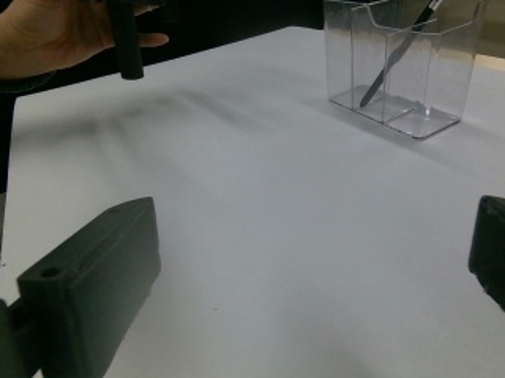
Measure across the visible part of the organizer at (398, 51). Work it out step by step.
Real size ≈ 12.9 cm
Edge pixels: (327, 69), (471, 69)
Size in the image = 471 − 327 = 144 px
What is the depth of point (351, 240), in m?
0.21
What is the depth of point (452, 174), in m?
0.25
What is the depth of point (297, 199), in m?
0.24
